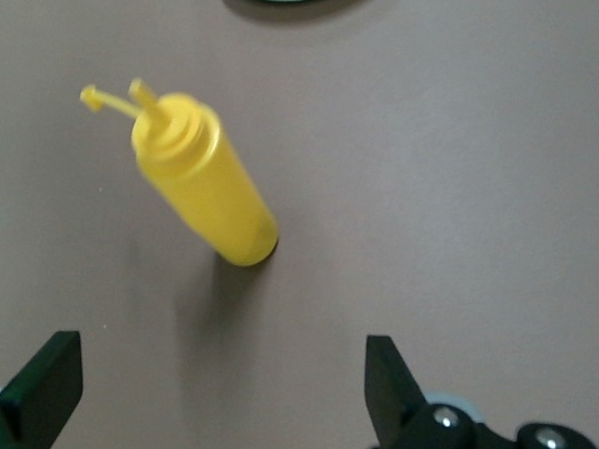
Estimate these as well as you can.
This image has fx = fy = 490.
shift to point the fingers at the yellow squeeze bottle located at (188,159) (centimeters)	left: 2.4, up: 5.5
